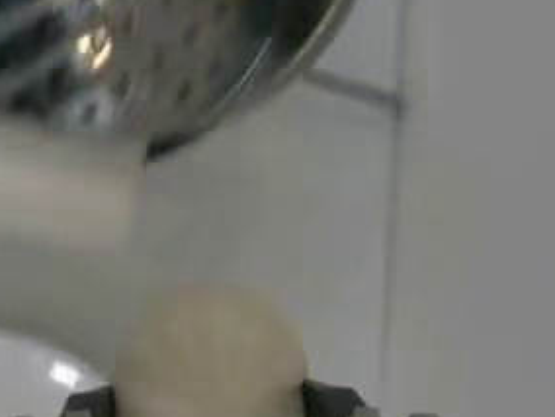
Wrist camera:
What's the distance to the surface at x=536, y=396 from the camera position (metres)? approx. 0.619 metres
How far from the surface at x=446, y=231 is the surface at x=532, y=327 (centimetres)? approx. 13.0 centimetres
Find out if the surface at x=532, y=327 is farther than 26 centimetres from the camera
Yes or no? yes
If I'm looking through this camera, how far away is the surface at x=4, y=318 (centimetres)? approx. 41.6 centimetres
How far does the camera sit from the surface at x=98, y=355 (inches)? approx. 17.5 inches
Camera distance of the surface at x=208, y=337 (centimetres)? approx. 23.5 centimetres
